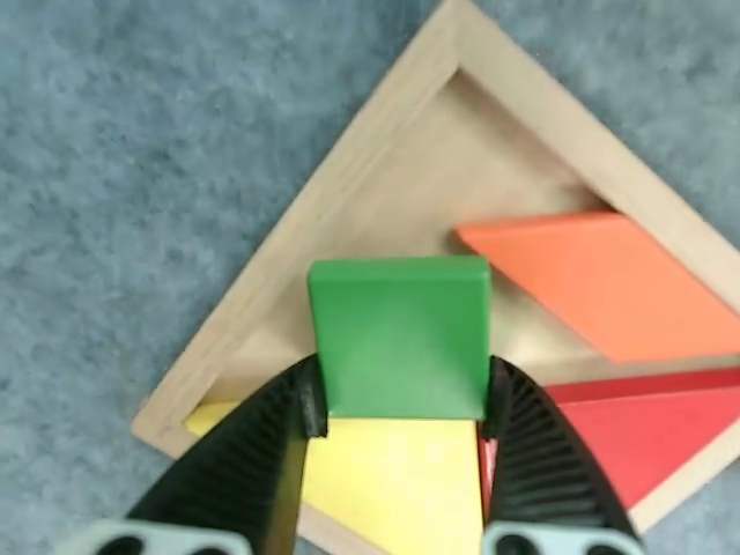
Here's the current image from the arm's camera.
Relative to the camera, the green square at <399, 335> sits at a depth of 10.6 centimetres.
Taking depth into account, the orange parallelogram at <591, 282> and the green square at <399, 335> are 4.6 centimetres apart.
The surface at <174, 380> appears at a camera distance of 12.9 centimetres.
The camera is separated from the orange parallelogram at <591, 282> by 11.7 centimetres.
The red triangle at <624, 421> and the surface at <231, 324> are 9.8 centimetres apart.
The estimated distance from the surface at <600, 82> to the surface at <641, 464> is 9.3 centimetres.
The surface at <641, 464> sits 13.2 centimetres from the camera.
